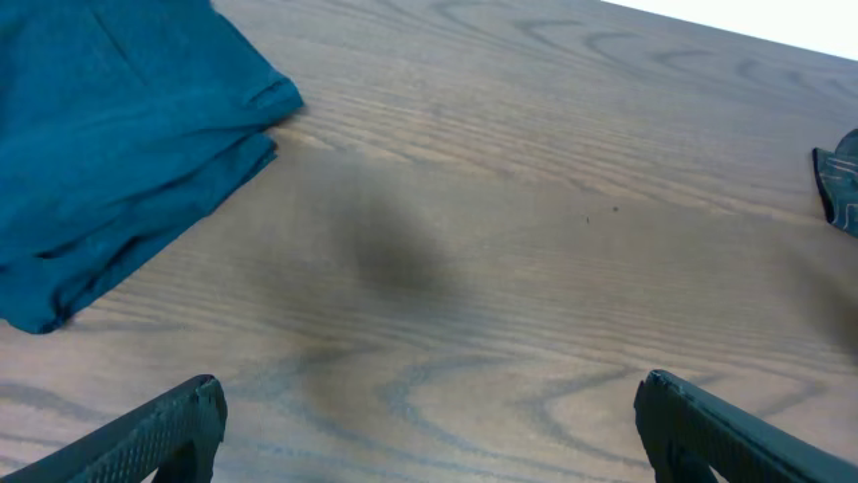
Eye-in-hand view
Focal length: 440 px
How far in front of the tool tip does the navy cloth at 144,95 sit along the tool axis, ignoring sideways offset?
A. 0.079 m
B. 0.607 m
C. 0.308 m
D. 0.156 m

C

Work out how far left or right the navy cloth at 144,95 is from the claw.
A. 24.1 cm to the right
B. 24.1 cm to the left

B

